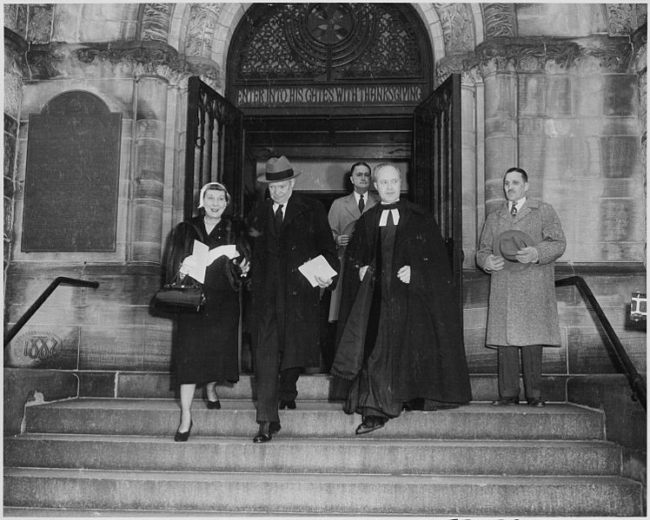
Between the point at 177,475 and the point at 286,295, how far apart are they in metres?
1.41

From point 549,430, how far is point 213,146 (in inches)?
178

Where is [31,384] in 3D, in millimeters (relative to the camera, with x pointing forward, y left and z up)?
(6152, 2335, -989)

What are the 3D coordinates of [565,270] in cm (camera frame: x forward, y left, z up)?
(741, -230, -10)

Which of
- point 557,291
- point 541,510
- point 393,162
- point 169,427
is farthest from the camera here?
point 393,162

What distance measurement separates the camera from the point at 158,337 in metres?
7.44

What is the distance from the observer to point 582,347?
7.26m

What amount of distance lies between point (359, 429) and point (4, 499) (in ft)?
7.72

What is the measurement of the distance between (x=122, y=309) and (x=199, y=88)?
7.40ft

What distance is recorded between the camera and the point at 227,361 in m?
5.54

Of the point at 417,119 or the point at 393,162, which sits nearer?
the point at 417,119

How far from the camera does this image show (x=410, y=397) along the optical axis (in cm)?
528

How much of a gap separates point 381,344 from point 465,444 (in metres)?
0.88

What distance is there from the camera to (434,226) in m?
5.57

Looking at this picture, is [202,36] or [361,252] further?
[202,36]

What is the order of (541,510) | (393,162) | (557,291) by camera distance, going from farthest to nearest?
1. (393,162)
2. (557,291)
3. (541,510)

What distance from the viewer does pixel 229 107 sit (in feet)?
25.7

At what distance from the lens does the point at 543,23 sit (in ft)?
25.8

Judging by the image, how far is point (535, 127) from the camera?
7.71 metres

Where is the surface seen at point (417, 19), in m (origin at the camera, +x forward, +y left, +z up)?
(8.49, -1.02, 2.65)

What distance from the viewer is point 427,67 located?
332 inches

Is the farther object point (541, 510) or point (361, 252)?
point (361, 252)

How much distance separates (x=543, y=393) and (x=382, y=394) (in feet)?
6.71
